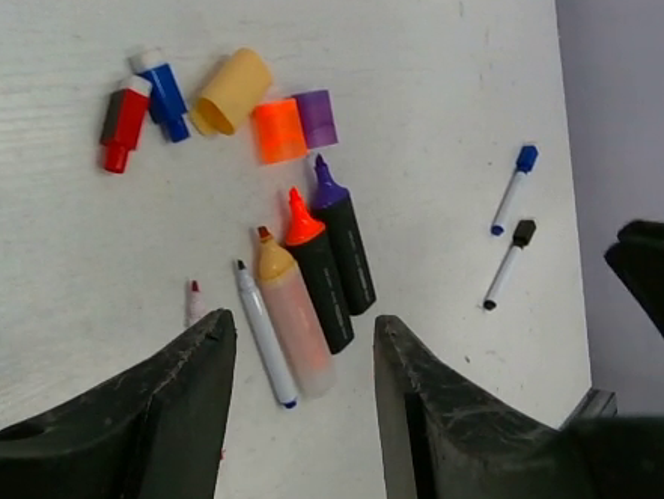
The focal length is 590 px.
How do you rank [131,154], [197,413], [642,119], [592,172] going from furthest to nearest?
1. [592,172]
2. [642,119]
3. [131,154]
4. [197,413]

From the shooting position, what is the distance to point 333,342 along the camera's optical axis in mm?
341

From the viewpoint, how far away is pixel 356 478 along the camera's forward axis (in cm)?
37.3

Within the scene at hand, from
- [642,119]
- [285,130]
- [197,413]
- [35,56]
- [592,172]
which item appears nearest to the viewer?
[197,413]

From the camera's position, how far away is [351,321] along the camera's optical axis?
0.352 meters

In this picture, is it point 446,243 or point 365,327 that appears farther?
point 446,243

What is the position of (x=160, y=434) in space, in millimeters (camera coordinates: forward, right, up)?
(87, -25, -27)

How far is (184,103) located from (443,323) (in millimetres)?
271

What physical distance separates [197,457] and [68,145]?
0.554 feet

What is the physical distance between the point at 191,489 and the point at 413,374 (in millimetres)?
46

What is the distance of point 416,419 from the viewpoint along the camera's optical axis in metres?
0.083

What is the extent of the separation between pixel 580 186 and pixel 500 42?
0.241 m

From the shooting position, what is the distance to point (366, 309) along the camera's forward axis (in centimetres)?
36.3

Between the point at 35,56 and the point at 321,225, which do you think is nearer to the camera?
the point at 35,56

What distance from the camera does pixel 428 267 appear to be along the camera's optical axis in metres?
0.437

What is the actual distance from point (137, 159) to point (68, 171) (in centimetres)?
3.2

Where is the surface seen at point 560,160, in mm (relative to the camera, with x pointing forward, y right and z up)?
(632, 243, 94)

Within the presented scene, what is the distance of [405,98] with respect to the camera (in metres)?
0.414

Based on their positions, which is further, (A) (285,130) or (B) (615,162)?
(B) (615,162)

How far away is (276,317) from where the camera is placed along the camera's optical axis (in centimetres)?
31.3

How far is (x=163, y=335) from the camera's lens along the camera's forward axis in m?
0.268

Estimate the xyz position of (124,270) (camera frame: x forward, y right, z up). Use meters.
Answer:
(0.254, -0.090, -0.009)

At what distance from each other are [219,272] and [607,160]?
1.747 ft
